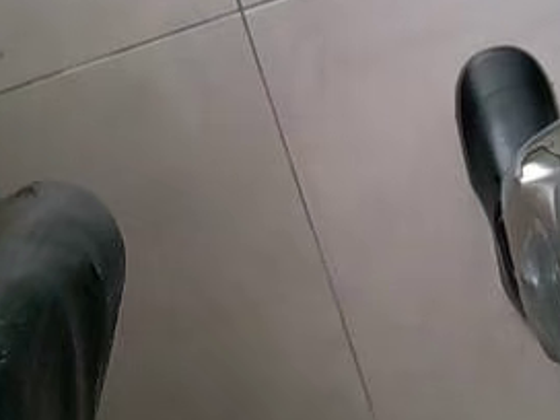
Q1. Please report the distance between the lens and point (56,122). [millimetres] Return JSON.
A1. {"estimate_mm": 686}

Q2. Find the distance between point (256,184) and the camera. [millimetres] Return JSON.
A2. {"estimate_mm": 667}

Q3. In this picture, how far from the camera is point (248,221)? [millimetres] Return JSON.
A3. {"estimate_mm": 675}

Q4. Point (406,326) — depth? [millimetres] Return JSON.
A4. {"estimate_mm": 667}

Q5. Point (180,260) and point (56,122): distance? [millimetres] Return JSON.
A5. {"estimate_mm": 149}

Q6. Checking: how far is point (248,221) from point (149,58)? [millimetres] Return JSON.
A6. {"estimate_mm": 149}

Q7. the depth at point (180,260)? [millimetres] Return JSON.
A7. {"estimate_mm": 692}

